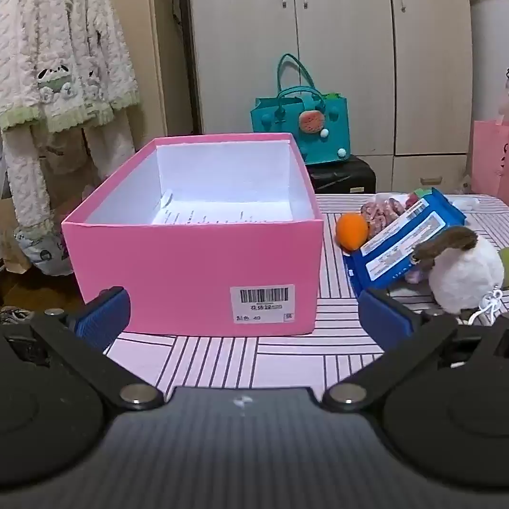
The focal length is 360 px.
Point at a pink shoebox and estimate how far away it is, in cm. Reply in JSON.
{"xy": [207, 229], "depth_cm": 25.3}
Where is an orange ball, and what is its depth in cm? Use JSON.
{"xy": [351, 234], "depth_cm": 40.3}
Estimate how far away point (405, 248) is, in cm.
32.4
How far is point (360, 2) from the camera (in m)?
1.045
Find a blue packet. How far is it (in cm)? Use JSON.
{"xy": [380, 262], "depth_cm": 34.0}
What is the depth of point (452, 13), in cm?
102.2
